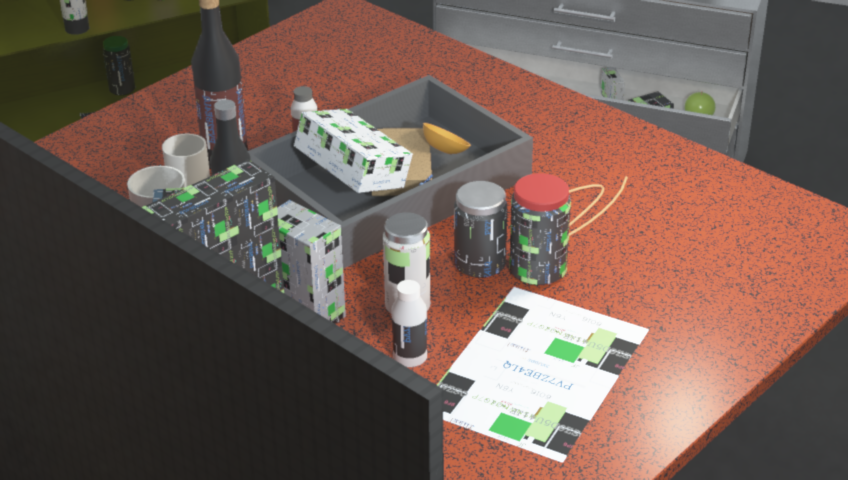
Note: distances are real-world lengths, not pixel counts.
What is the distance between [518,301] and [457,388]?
20.7cm

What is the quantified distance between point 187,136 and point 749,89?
1.654 metres

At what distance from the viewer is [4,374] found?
208.2 cm

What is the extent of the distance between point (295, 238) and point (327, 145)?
324 mm

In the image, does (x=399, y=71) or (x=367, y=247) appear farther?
(x=399, y=71)

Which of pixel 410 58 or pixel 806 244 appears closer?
pixel 806 244

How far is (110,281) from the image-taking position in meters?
1.726

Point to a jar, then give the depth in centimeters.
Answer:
(406, 255), 208.0 centimeters

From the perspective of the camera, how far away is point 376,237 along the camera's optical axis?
89.18 inches

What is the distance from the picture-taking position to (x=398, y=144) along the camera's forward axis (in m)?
2.346

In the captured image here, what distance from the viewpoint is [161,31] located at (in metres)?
4.137

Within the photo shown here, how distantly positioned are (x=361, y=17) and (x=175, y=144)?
630 mm

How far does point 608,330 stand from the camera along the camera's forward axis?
2127mm

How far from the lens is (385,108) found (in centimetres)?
251.3

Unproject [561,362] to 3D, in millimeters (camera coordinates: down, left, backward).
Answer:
(168, -189, -2073)

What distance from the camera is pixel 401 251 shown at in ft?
6.813

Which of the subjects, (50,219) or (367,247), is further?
(367,247)

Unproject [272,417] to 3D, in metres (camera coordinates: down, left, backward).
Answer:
(0.189, 0.161, -1.605)
